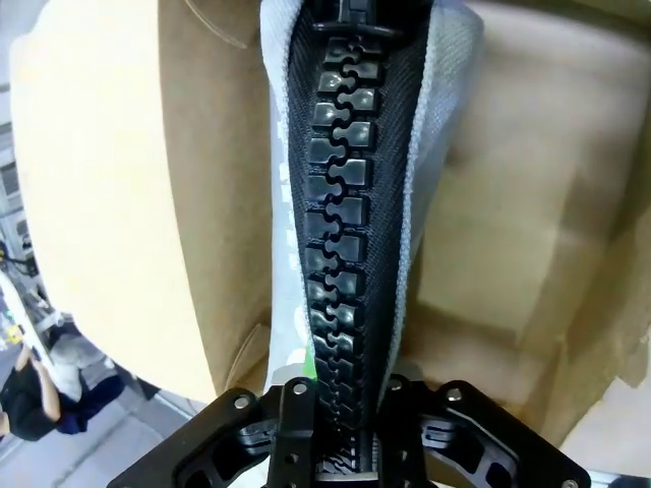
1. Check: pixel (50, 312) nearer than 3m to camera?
Yes.
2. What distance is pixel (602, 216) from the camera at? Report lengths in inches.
Roughly 5.6in.
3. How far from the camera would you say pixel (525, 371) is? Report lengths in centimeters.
Roughly 19.9cm.
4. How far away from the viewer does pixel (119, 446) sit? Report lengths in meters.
Roughly 2.608m.
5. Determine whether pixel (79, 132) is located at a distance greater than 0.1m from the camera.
Yes.
